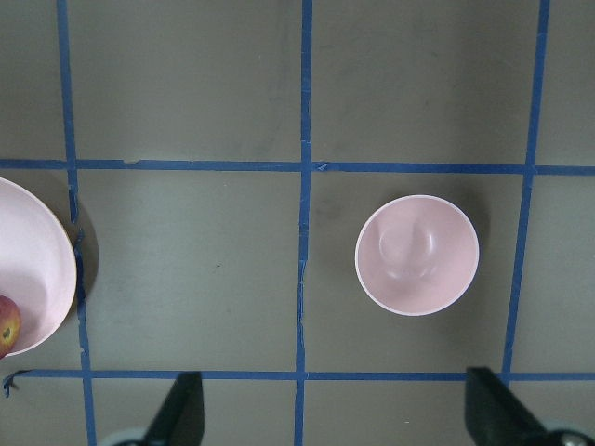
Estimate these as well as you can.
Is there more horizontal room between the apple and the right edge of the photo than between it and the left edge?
yes
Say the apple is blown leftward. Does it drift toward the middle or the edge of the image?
the edge
